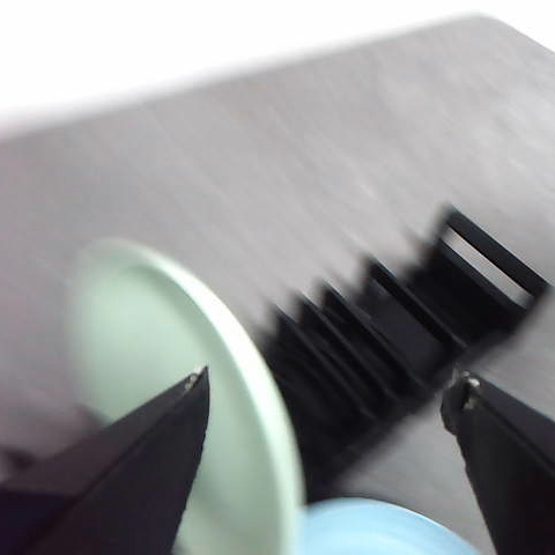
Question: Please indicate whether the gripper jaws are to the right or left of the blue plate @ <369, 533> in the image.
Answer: left

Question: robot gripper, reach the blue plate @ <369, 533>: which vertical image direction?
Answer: down

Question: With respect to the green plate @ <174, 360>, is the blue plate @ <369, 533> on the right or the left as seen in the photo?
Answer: right

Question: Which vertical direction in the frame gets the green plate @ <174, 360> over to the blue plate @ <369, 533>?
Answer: down

